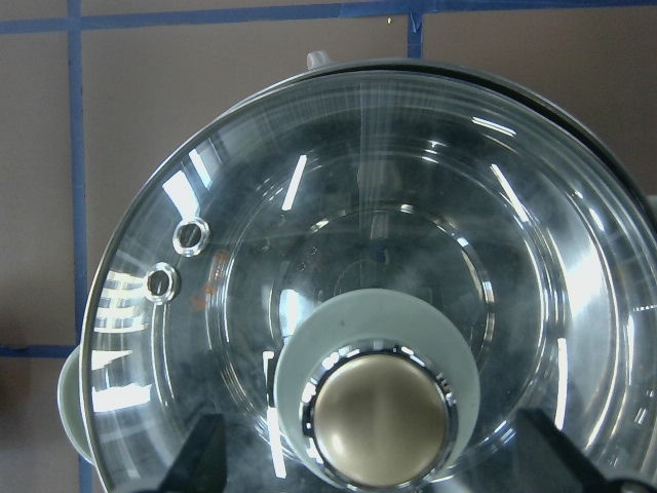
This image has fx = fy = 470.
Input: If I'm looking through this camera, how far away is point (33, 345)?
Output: 13.7in
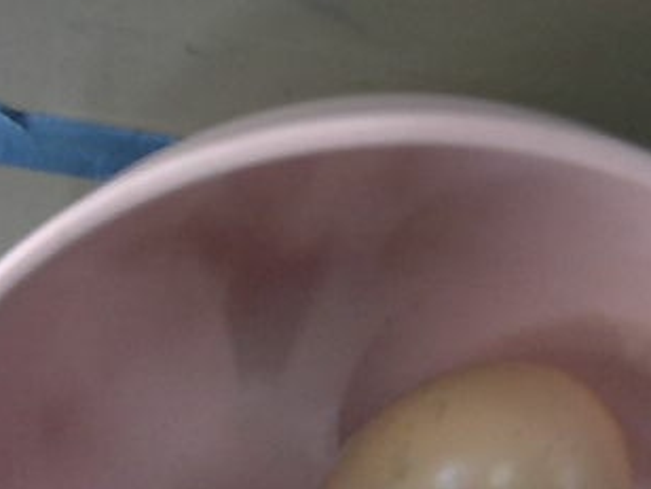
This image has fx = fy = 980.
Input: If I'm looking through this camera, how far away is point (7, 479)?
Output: 5.6in
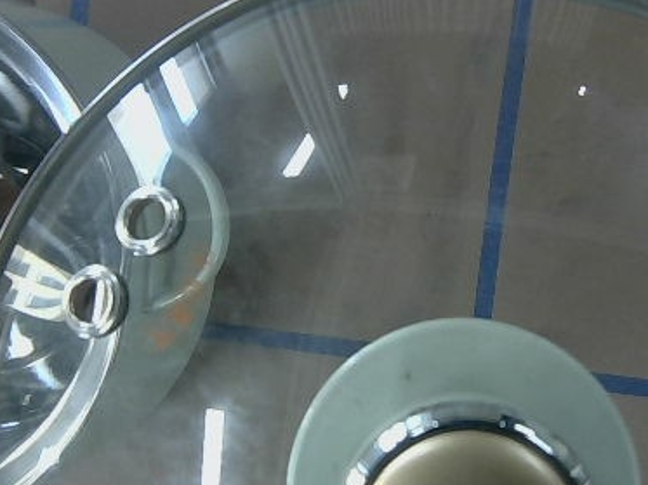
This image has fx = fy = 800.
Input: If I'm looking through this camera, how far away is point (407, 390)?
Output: 6.4in
